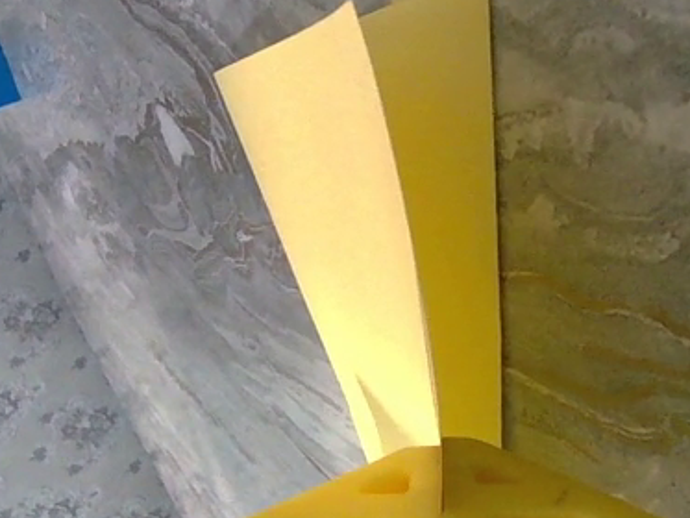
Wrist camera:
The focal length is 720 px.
Between pixel (65, 383) and pixel (102, 230), the one closer to the camera is pixel (102, 230).
The picture puts pixel (487, 313) at a depth of 4.3 inches.
The range from the camera to pixel (306, 148) is 5.2 inches.
Measured point to point, pixel (685, 441) and pixel (250, 63) are 4.0 inches apart.
Pixel (250, 63) lies at roughly 5.6 inches from the camera.
